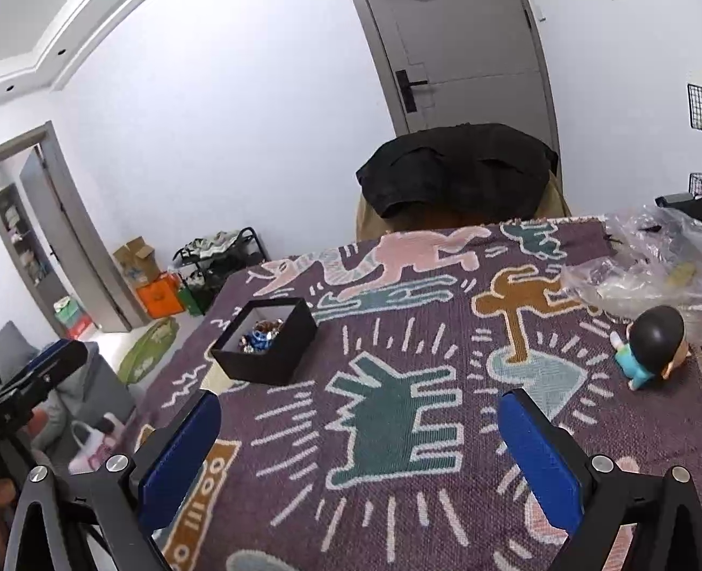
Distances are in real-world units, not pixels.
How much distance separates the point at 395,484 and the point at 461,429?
0.083m

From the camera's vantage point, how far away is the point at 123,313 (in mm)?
2583

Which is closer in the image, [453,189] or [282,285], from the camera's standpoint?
[282,285]

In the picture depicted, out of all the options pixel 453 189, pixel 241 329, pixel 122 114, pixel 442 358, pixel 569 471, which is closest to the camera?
pixel 569 471

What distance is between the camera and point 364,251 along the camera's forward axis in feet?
2.063

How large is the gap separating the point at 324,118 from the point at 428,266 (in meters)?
1.447

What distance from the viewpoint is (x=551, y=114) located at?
137.4 centimetres

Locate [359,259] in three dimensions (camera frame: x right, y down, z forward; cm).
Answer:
(1.6, -4.9, 62.5)

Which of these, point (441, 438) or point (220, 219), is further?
point (220, 219)

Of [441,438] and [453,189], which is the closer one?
[441,438]

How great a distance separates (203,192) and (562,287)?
2.166 m

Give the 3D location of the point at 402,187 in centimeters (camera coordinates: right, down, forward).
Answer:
(11.8, -22.9, 74.2)

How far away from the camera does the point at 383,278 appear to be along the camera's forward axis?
1.834ft

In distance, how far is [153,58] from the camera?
1.485 metres

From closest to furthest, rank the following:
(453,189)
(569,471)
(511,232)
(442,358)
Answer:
(569,471) → (442,358) → (511,232) → (453,189)

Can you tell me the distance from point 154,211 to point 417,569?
261.8 centimetres

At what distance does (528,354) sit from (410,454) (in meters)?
0.173

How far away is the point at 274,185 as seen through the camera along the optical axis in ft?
6.298

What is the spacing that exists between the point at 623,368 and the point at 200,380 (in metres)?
0.571

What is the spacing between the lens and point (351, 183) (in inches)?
72.90

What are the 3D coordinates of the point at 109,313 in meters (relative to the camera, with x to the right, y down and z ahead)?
(-2.338, 0.247, 2.578)

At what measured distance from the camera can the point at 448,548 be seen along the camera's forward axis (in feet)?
0.623

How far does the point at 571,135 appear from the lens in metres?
1.252
